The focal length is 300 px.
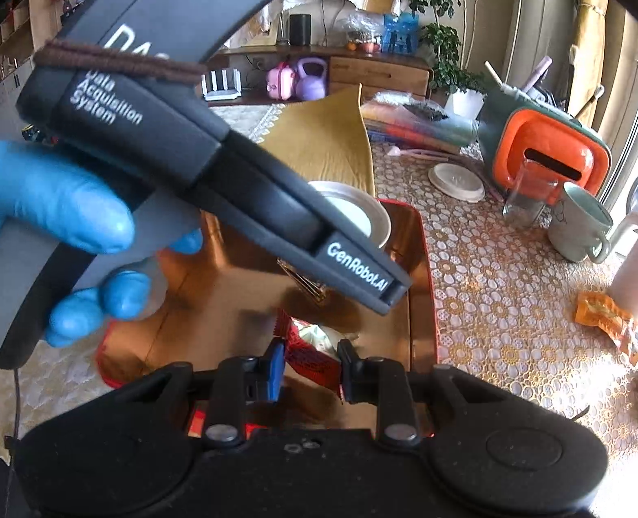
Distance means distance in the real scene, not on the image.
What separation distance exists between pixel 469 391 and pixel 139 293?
0.12 meters

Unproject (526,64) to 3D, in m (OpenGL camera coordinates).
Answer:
(1.009, 0.962, -0.985)

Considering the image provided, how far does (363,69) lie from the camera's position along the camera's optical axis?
1315 millimetres

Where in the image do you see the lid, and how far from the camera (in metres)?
(360, 212), 0.203 metres

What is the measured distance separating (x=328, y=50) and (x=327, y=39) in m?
0.27

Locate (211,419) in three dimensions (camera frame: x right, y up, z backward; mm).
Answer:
(-24, -36, -58)

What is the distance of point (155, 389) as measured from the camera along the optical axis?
0.240 feet

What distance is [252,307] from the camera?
23.3 centimetres

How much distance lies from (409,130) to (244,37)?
5.477 feet

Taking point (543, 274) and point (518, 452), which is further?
point (543, 274)

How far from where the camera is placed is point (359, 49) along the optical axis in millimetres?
1362

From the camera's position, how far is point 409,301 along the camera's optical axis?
9.15 inches

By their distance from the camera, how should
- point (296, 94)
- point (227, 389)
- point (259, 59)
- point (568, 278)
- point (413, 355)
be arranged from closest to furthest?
point (227, 389) → point (413, 355) → point (568, 278) → point (296, 94) → point (259, 59)

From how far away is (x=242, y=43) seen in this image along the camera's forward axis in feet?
4.91

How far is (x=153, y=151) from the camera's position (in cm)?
6.0

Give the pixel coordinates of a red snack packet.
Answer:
(309,351)

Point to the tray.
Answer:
(417, 290)

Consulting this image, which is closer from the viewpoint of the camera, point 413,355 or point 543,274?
point 413,355

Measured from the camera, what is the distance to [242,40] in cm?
147.9

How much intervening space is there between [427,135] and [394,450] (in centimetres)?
47.0
